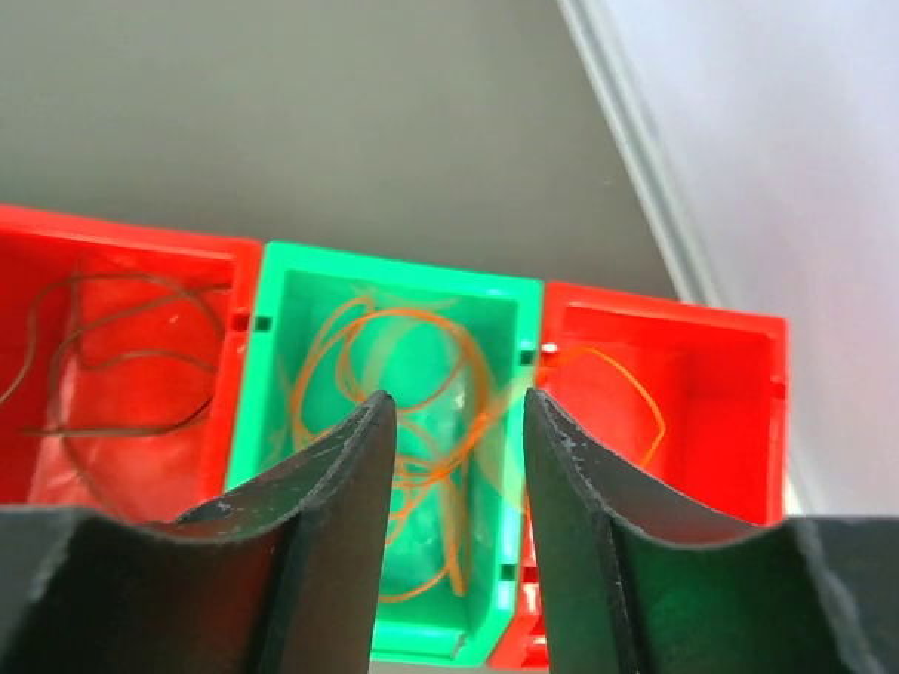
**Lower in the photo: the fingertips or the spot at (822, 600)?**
the spot at (822, 600)

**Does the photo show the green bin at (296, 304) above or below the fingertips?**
above

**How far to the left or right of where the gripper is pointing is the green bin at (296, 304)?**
left: 0.078m

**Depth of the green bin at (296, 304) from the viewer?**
0.268m

